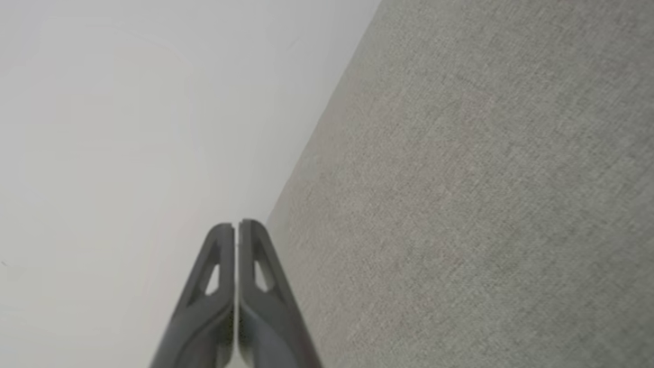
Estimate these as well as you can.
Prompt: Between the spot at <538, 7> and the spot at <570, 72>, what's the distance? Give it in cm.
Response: They're about 4.4 cm apart.

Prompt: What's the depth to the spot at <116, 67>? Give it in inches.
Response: About 20.5 in.

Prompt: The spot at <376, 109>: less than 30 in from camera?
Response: Yes.

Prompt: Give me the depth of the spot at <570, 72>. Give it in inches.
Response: Close to 8.0 in.

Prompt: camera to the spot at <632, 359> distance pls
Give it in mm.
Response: The spot at <632, 359> sits about 161 mm away.

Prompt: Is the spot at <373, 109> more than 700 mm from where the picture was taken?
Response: No.

